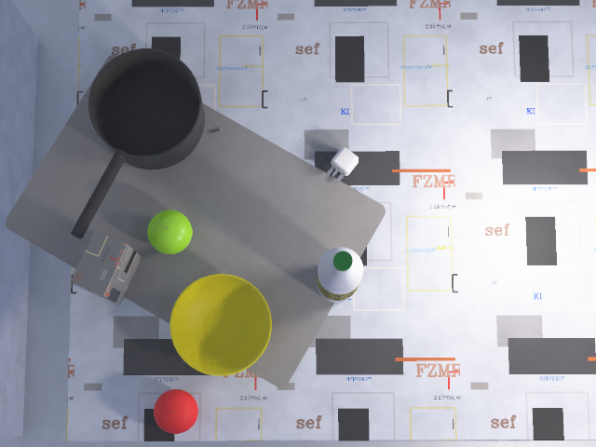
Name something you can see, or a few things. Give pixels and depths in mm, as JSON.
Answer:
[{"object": "pot", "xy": [142, 116], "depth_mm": 2076}, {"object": "bowl", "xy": [221, 324], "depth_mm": 2012}]

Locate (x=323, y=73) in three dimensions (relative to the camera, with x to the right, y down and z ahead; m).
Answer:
(0.048, -0.284, 2.093)

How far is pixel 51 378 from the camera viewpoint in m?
2.806

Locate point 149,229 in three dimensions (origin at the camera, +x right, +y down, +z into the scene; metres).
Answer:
(-0.266, 0.011, 1.987)

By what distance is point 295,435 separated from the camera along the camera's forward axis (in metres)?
1.984

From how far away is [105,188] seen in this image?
1930 millimetres

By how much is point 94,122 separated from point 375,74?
0.531 m

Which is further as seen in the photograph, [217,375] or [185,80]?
[185,80]

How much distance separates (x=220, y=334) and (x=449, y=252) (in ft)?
1.458

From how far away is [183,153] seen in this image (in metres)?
2.026

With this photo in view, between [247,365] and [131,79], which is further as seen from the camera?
[131,79]

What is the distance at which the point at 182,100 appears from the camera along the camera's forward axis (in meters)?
2.081

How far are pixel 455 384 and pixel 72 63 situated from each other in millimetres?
1474

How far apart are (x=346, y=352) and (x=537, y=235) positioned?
41.3cm

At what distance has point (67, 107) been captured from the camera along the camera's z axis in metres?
2.921

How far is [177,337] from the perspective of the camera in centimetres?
196.8

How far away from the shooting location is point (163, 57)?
6.582 ft
